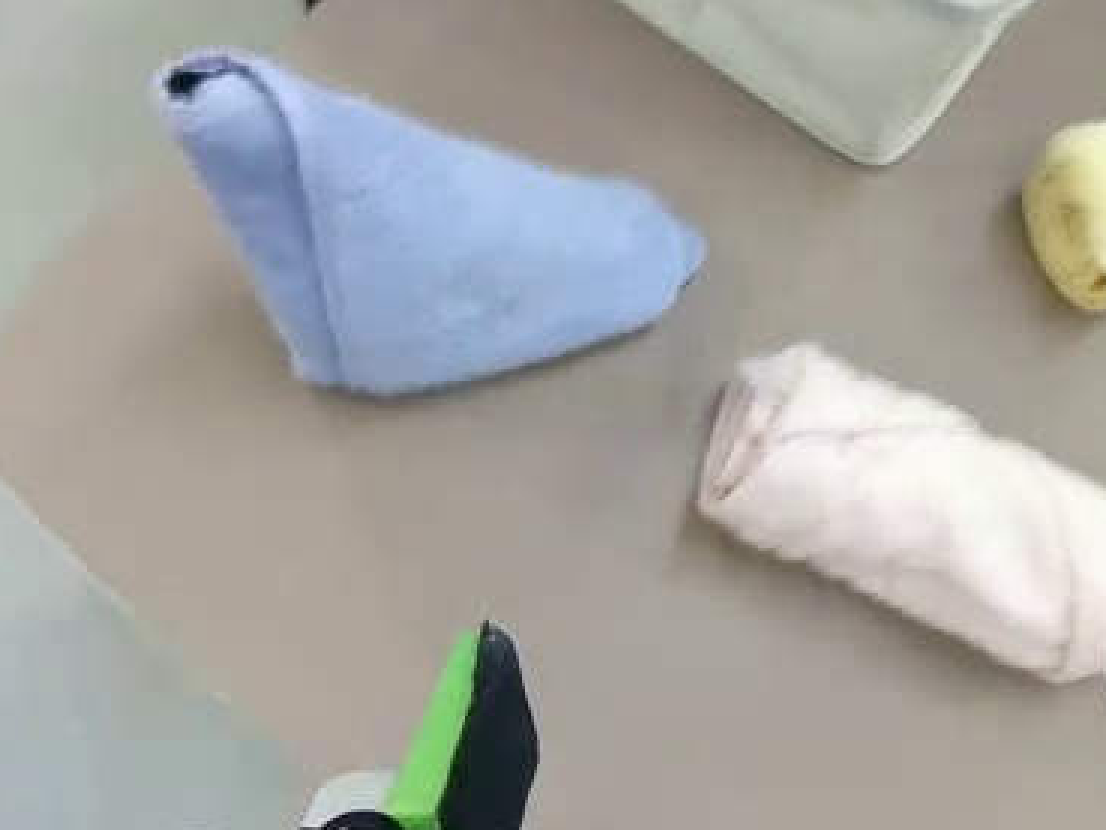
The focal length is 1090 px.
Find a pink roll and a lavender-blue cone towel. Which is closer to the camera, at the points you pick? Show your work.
Pink roll: pixel (840, 471), depth ~ 42.8 cm
Lavender-blue cone towel: pixel (421, 256), depth ~ 38.6 cm
Comparison: 38.6 < 42.8
Answer: lavender-blue cone towel
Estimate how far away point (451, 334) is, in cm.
42.7
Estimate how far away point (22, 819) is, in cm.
105.4
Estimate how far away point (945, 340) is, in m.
0.549
